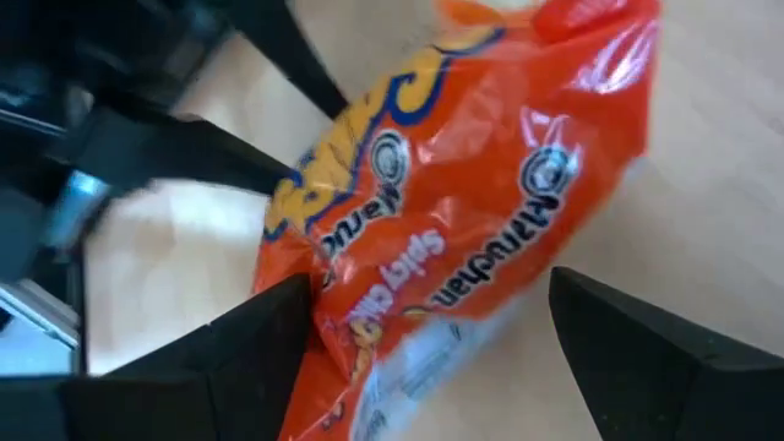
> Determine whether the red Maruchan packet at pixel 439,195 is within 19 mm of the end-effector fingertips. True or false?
false
